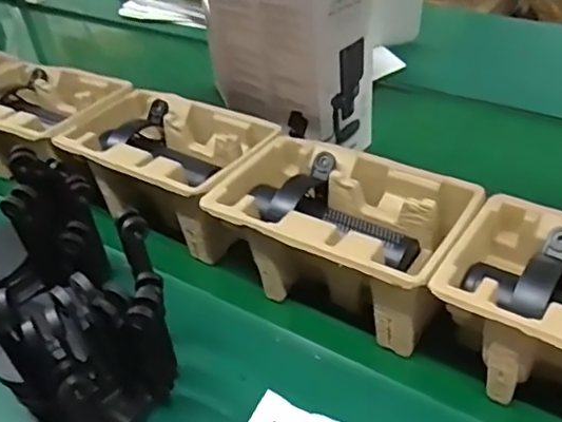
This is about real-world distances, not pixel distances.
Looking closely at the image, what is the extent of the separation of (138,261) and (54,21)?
3.690ft

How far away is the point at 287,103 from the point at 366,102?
0.111 m

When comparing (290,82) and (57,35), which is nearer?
(290,82)

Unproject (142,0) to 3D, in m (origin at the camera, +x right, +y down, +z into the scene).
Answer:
(-0.292, -0.445, 1.310)

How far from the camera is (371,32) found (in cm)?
100.4

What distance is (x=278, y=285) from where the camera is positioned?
597 mm

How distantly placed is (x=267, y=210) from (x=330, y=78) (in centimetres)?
21.5

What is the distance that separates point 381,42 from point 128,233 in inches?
26.19

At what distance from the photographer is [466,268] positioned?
0.494 metres

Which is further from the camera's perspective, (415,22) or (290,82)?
(415,22)

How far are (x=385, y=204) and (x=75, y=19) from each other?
110.8 cm

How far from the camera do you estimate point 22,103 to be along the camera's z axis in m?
0.819

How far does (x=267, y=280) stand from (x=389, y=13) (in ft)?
1.936

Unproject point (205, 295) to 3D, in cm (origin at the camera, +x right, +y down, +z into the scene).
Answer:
(-6.7, 7.5, 54.4)

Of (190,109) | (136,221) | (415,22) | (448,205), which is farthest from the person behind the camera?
(415,22)

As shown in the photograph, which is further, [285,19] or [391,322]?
[285,19]

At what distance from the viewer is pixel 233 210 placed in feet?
1.814

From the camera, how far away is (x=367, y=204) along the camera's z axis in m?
0.591

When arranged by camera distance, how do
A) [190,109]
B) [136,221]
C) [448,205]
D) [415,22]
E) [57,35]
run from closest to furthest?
[136,221] → [448,205] → [190,109] → [415,22] → [57,35]

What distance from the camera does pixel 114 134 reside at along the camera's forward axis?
69.8 centimetres

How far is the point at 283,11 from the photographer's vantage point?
64.6 cm

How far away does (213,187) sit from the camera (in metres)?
0.585

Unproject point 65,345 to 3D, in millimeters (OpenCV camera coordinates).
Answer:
(-146, 92, 424)
